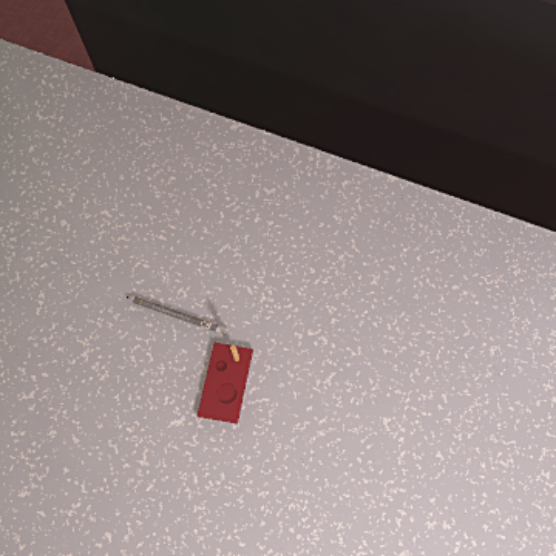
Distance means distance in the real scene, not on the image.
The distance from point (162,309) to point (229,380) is 12 cm.
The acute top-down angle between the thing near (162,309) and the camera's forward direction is 65°.
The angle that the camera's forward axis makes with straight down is 20°.
